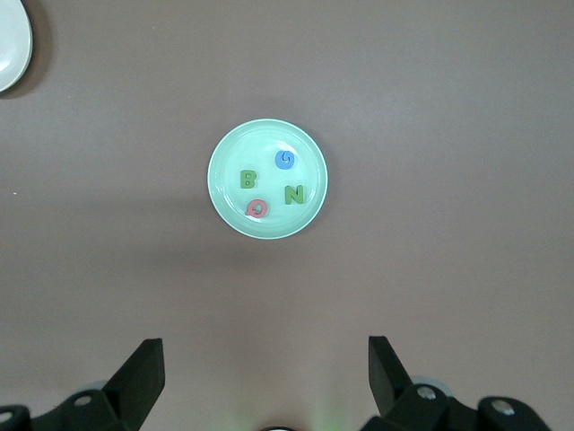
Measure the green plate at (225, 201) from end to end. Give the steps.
Real size ≈ 20.0 cm
Opposite edges: (267, 118), (267, 239)
Size in pixels = 239 - 118 = 121 px
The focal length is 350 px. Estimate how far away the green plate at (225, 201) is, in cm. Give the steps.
Depth = focal length * real size / size in pixels = 350 * 20.0 / 121 = 57.9 cm
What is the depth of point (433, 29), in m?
0.55
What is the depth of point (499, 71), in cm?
55.4
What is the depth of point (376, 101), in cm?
56.9
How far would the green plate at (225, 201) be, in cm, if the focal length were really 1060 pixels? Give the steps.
Depth = focal length * real size / size in pixels = 1060 * 20.0 / 121 = 175.2 cm
